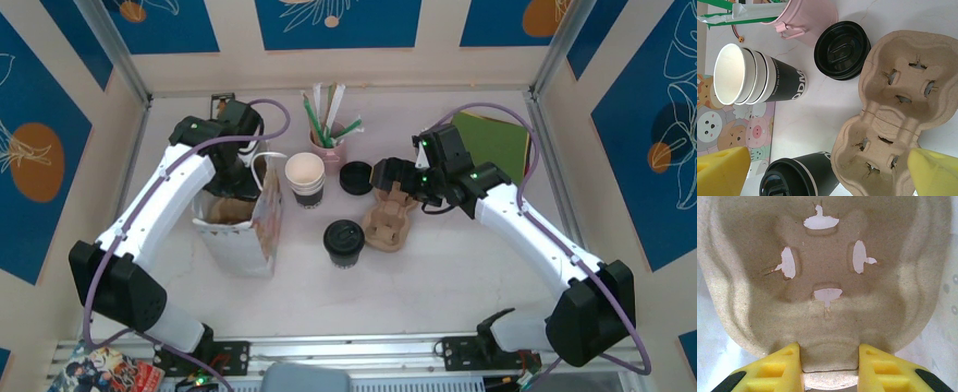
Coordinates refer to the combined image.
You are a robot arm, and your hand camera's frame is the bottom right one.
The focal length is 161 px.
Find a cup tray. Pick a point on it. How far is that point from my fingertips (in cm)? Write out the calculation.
Where the fingertips would meet: at (830, 353), depth: about 9.4 cm
Cup tray: at (819, 269), depth: about 10.5 cm
Forward = object depth - fingertip depth = 10.5 - 9.4 = 1.1 cm
Right of the fingertips: about -0.7 cm
Down from the fingertips: about -5.1 cm
Straight-line distance = sqrt(forward^2 + right^2 + down^2) = sqrt(1.1^2 + (-0.7)^2 + (-5.1)^2) = 5.3 cm
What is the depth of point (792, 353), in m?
0.080
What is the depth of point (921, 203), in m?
0.073
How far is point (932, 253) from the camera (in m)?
0.081
